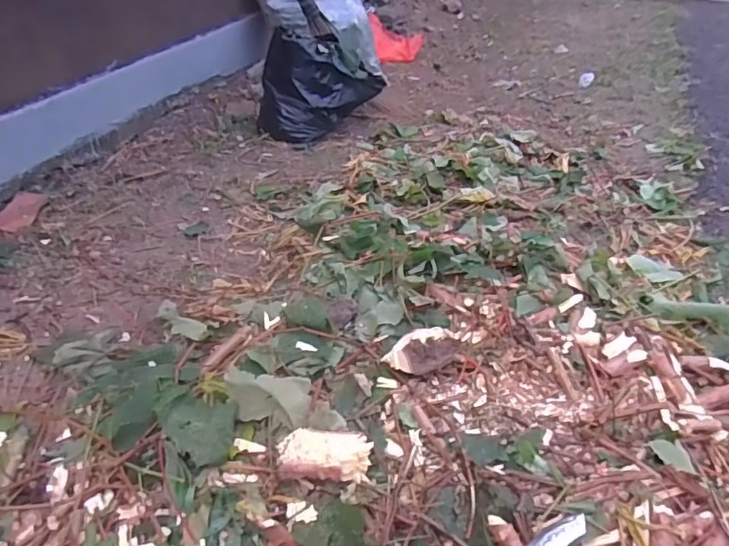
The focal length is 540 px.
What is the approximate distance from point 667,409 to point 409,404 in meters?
0.428

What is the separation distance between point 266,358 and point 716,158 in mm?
1747

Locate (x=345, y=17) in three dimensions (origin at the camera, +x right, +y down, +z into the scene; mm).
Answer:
(-75, -1011, 2132)

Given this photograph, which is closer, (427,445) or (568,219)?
(427,445)

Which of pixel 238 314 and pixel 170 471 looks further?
pixel 238 314

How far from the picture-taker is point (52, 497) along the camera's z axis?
729 mm

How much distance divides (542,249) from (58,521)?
1053mm

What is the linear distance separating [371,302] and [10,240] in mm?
852

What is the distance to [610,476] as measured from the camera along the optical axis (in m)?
0.766

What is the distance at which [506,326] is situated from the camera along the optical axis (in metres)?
0.995

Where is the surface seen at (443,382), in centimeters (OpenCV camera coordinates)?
(13.5, 18.6, 91.9)

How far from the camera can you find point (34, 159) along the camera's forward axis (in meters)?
1.376

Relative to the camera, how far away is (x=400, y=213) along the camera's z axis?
1.449 meters

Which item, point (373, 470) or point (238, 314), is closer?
point (373, 470)

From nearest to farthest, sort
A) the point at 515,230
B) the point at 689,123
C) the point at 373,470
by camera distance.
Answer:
the point at 373,470, the point at 515,230, the point at 689,123

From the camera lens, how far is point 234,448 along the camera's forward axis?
0.811 m

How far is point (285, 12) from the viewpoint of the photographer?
209.3cm

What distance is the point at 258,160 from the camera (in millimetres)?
1704

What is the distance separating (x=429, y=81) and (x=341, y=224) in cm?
139.7

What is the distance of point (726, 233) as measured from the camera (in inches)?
57.77

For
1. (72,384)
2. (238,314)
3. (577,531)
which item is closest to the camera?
(577,531)

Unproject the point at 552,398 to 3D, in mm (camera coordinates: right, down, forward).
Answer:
(312, 209, 893)

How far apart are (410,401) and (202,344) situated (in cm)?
39.5
